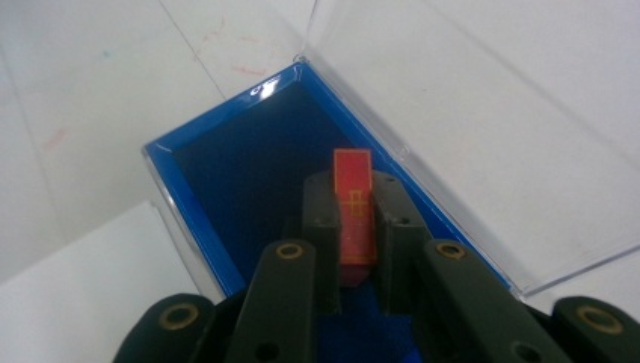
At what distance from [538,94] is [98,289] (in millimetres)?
223

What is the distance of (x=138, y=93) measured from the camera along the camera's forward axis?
17.4 cm

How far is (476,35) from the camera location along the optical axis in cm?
18.5

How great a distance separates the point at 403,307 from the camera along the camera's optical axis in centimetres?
7.8

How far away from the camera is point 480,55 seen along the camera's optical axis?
0.588 feet

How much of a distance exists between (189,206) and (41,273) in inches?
2.76

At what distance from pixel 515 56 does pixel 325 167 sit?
12.9 cm

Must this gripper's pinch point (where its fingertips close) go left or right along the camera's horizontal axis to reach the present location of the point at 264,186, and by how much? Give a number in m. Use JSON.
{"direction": "left", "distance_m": 0.031}

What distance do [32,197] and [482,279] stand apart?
7.32 inches

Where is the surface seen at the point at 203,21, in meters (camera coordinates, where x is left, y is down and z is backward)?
(0.070, -0.095, -0.195)

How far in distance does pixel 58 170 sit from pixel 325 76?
139 mm

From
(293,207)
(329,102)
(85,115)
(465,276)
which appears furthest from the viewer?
(85,115)

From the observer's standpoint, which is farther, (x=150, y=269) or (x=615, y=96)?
(x=615, y=96)

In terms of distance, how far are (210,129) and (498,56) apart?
0.513 ft

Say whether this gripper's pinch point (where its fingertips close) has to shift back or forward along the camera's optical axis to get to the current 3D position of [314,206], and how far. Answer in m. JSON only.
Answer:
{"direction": "back", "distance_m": 0.026}

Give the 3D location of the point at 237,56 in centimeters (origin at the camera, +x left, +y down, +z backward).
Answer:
(4.6, -6.9, -18.3)

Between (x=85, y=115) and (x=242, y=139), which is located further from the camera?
(x=85, y=115)

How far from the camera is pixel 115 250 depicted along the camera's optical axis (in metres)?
0.14

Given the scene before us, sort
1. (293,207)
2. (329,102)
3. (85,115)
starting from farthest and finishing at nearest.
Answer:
1. (85,115)
2. (329,102)
3. (293,207)

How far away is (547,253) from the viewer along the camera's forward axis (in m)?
0.13

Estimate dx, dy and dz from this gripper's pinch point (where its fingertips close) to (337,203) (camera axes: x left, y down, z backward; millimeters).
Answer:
(4, -1, 24)

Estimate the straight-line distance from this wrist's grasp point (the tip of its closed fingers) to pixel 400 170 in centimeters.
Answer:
3.2

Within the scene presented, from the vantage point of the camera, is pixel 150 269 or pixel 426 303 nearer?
pixel 426 303

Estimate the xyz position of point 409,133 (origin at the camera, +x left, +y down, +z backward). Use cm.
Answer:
(-4.4, -2.3, -15.9)

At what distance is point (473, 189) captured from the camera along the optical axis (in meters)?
0.15

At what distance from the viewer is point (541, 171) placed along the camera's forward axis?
150 millimetres

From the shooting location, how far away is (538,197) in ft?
0.47
